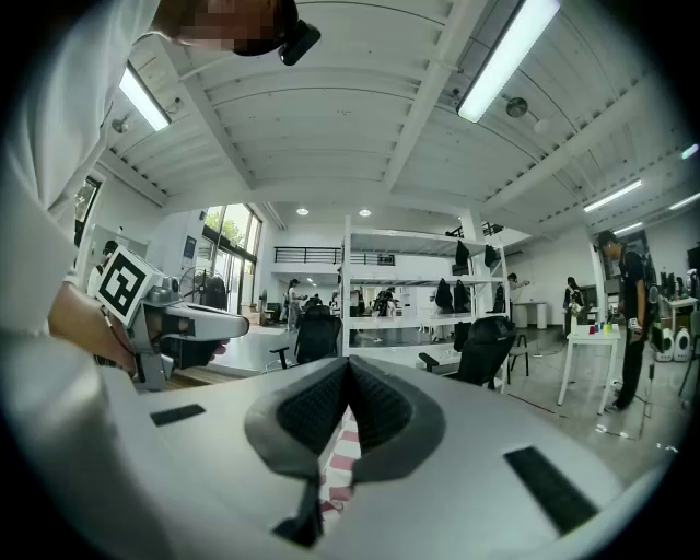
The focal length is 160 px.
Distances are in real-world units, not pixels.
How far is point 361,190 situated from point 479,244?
5.308ft

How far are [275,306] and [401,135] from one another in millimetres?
6529

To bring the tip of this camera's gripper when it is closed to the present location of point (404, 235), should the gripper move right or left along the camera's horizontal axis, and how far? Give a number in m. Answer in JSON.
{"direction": "right", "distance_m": 0.527}

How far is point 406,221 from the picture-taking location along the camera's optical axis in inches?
241.72

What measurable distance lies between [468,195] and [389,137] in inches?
67.06

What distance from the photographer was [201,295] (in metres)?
2.135

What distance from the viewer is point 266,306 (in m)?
6.042

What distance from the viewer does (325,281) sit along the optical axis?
683.6cm

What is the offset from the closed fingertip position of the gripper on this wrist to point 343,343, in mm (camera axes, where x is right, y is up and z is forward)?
(-34, -494, 1178)

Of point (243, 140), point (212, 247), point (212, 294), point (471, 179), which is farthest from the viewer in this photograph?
point (212, 247)

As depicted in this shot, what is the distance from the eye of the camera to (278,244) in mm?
6601

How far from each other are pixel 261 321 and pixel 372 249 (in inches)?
194.93

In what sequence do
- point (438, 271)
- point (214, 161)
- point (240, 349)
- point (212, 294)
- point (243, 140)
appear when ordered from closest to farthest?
point (243, 140)
point (214, 161)
point (240, 349)
point (212, 294)
point (438, 271)

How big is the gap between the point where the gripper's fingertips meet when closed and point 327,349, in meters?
1.747

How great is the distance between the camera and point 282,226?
21.650 feet

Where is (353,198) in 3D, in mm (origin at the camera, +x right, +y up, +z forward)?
(66, 1070, 2117)

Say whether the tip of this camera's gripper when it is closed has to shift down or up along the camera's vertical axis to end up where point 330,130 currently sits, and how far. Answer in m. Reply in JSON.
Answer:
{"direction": "up", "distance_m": 1.514}

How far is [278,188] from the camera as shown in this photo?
197.9 centimetres

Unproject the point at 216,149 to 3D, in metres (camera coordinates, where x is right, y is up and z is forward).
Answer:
(-1.367, 1.314, 1.151)

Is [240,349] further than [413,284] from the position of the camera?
Yes

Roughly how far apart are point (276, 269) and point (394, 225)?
5067 millimetres

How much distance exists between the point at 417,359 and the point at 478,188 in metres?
2.592

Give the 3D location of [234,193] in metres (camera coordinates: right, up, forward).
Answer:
(-1.642, 1.207, 1.935)

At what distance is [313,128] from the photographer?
127.8 cm

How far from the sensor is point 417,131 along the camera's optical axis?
112.5 centimetres

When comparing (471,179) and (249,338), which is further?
(249,338)

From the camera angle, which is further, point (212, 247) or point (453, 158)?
point (212, 247)
